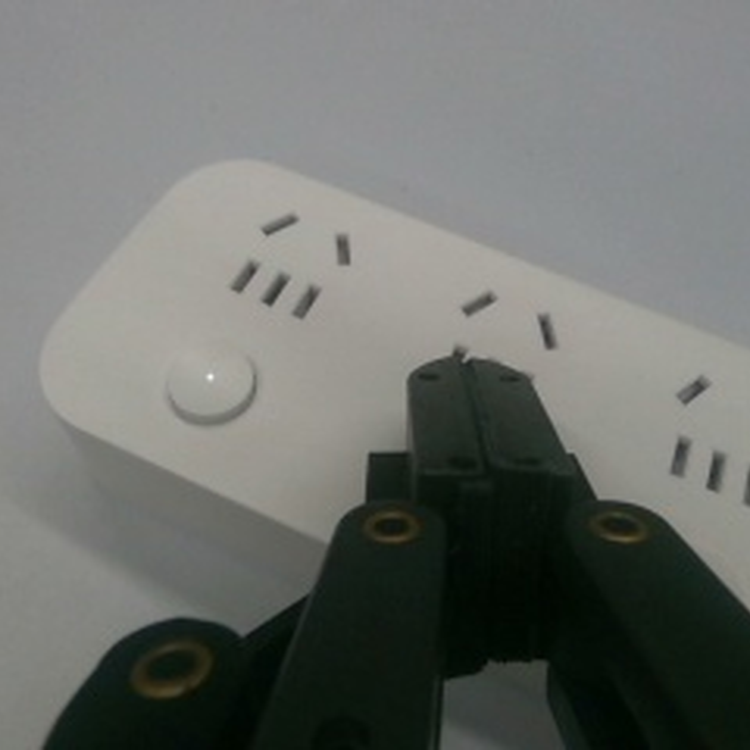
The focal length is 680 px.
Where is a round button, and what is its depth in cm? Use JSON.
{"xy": [210, 376], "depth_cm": 11.6}
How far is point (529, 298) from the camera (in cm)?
13.4
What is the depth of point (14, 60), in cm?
19.7
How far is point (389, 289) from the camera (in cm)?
13.2
